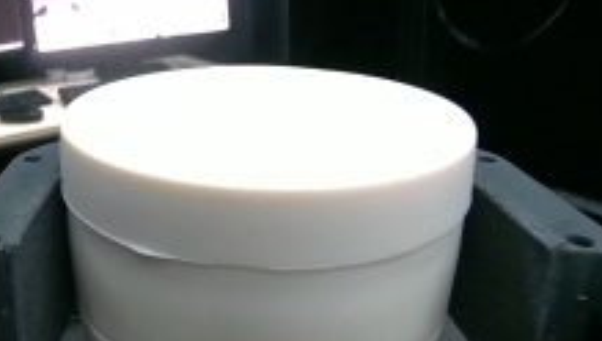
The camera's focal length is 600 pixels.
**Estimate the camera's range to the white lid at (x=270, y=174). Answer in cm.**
6.4

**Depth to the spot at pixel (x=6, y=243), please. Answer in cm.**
6.5

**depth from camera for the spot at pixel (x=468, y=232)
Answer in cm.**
9.2

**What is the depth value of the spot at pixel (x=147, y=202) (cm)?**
6.3

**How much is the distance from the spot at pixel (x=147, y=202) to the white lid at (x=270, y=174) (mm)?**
14

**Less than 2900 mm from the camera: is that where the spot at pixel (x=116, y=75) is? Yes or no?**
yes

